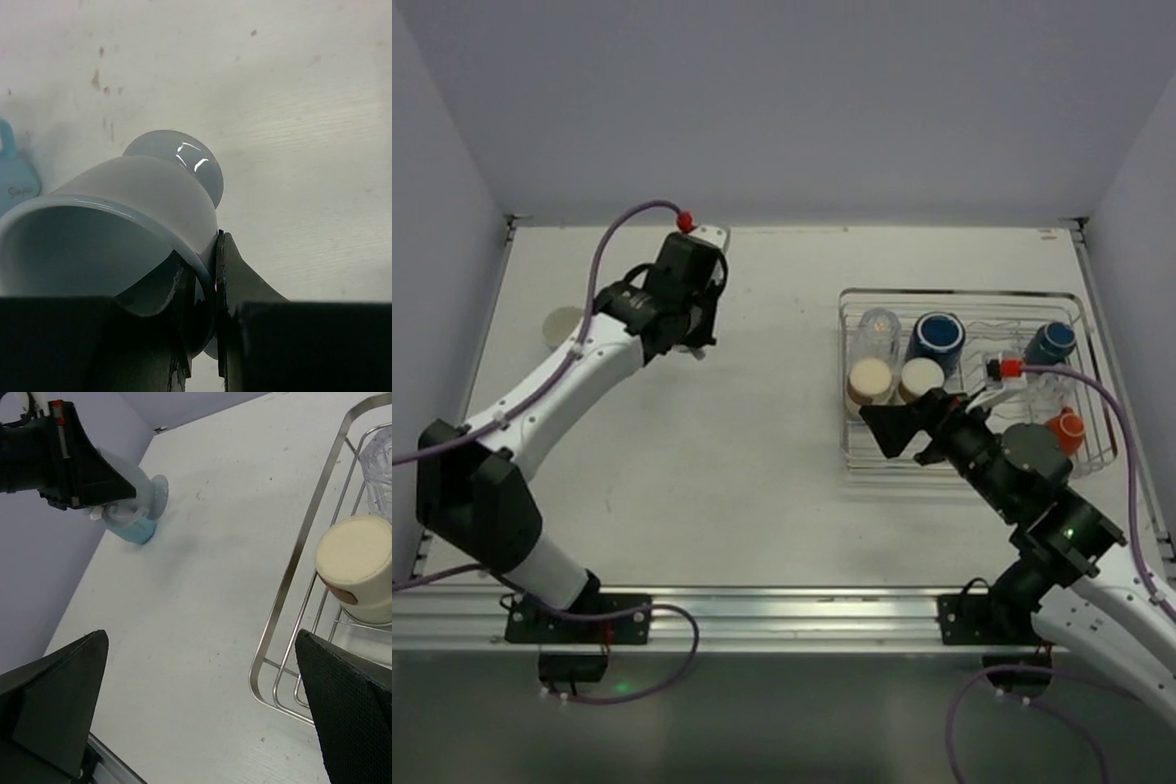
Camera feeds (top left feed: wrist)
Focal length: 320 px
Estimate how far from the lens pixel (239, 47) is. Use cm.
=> 30.2
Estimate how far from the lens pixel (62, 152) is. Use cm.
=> 34.3
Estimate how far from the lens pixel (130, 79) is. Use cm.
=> 32.2
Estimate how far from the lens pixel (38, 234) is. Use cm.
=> 13.5
